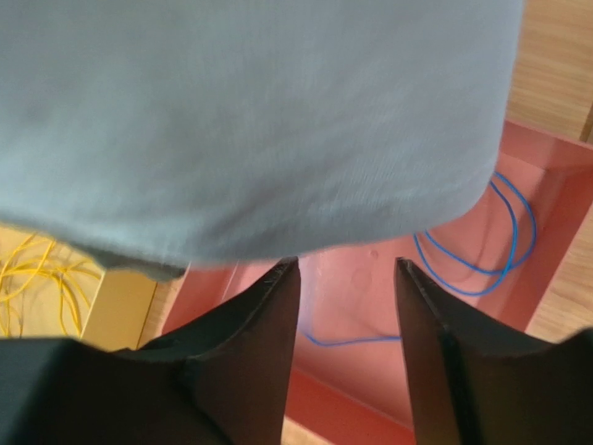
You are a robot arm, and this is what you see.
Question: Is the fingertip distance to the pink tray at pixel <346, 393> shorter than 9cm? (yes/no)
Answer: no

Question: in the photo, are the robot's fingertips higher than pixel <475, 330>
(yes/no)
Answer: yes

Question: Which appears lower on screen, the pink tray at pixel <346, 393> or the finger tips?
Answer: the pink tray at pixel <346, 393>

